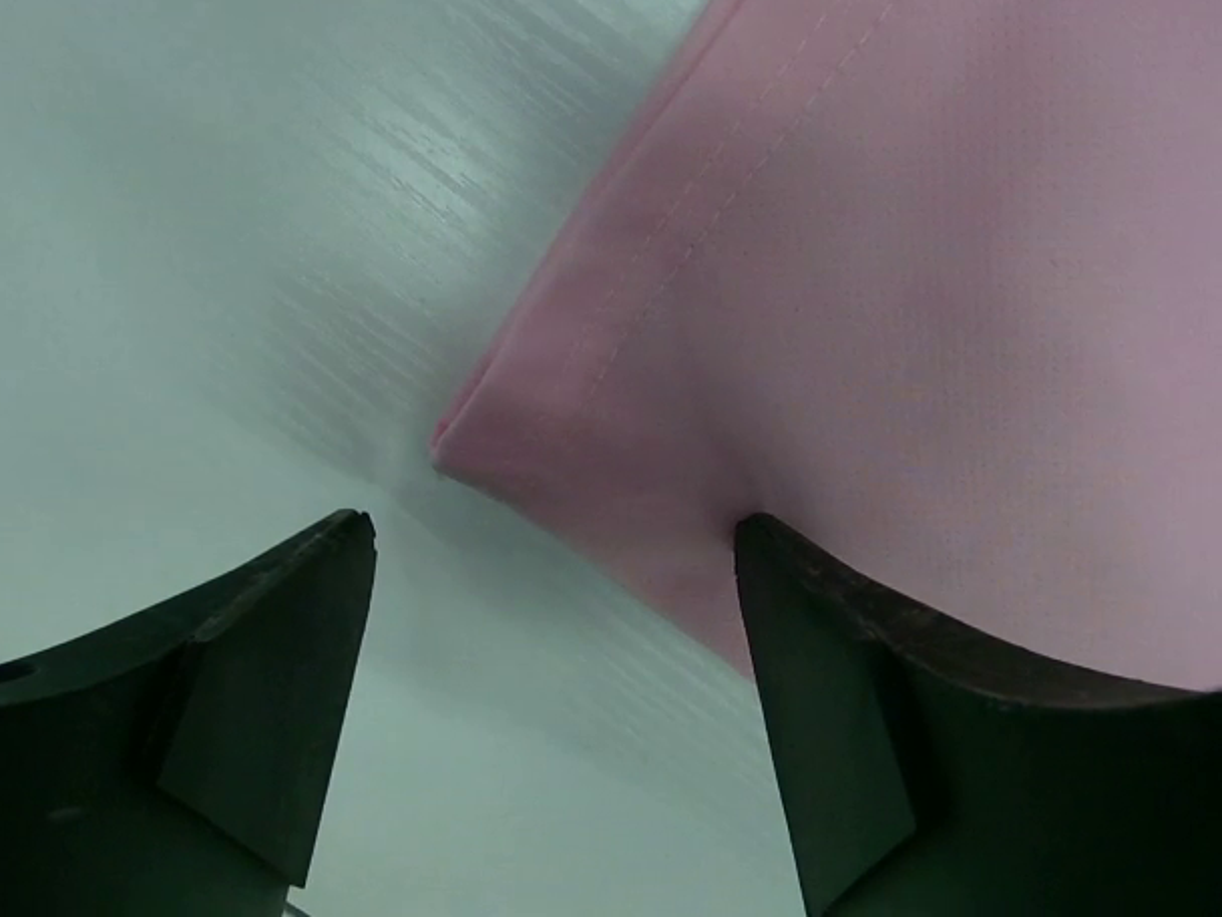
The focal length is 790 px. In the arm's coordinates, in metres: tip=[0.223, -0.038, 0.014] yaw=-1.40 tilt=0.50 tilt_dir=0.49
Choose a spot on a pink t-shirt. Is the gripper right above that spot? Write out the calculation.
Pink t-shirt: pixel (881, 292)
Going straight down, the gripper lands at: (556, 524)
Error right in the picture ≈ 0.054 m
Error up in the picture ≈ 0.047 m
Picture right, in the arm's axes = (cos(yaw), sin(yaw)) = (cos(-1.40), sin(-1.40)) = (0.170, -0.985)
Picture up, in the arm's axes = (-sin(yaw), cos(yaw)) = (0.985, 0.170)
Move = error right × picture right + error up × picture up = 0.054 × (0.170, -0.985) + 0.047 × (0.985, 0.170) = (0.055, -0.045) m
New position = tip + move = (0.223, -0.038) + (0.055, -0.045) = (0.278, -0.083) m
Distance to move = √(0.055² + (-0.045)²) = 0.071 m
Lined up (within 0.02 m)? 0.071 ≥ 0.02, so no
